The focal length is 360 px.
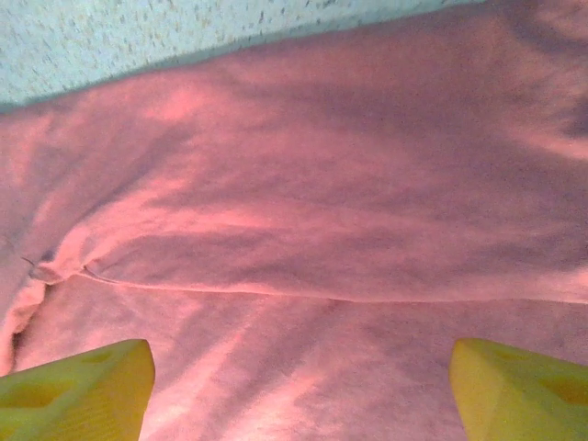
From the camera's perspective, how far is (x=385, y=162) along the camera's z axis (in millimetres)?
174

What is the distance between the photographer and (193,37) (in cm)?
21.0

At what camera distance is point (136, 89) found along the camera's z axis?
22.0 centimetres

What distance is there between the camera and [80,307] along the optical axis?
0.911 ft

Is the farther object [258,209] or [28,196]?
[28,196]

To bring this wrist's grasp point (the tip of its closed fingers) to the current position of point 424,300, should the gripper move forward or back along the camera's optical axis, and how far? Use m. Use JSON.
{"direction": "forward", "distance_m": 0.077}

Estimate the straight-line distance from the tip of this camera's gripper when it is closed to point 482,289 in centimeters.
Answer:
10.7

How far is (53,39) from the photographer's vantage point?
0.842 ft

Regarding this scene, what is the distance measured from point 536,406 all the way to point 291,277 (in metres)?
0.138

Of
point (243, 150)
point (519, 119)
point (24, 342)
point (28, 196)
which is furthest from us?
point (24, 342)

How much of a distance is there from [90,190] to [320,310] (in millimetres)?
181

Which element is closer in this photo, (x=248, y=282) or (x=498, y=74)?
(x=498, y=74)

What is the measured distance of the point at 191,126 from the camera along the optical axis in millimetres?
207

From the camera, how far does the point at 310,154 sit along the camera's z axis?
185mm

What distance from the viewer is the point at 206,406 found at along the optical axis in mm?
237

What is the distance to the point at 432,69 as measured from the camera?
16.1cm

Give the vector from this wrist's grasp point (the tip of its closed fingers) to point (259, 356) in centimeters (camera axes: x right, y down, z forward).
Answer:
(-2.3, 4.5, 12.2)

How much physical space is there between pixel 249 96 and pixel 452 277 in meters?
0.136

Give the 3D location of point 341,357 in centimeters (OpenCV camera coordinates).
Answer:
(2.5, 7.3, 19.7)

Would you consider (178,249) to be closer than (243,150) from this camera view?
No

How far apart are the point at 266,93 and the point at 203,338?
0.154 meters

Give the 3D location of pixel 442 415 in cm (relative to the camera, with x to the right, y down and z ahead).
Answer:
(7.4, 9.6, 17.9)

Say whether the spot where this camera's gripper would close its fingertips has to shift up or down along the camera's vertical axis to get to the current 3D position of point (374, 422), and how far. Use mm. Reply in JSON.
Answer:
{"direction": "down", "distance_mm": 73}

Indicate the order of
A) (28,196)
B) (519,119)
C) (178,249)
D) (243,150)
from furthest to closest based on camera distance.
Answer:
(28,196) → (178,249) → (243,150) → (519,119)

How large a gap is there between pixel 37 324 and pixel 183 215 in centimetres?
19.9

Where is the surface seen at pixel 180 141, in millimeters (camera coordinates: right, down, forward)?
(-68, -49, 212)
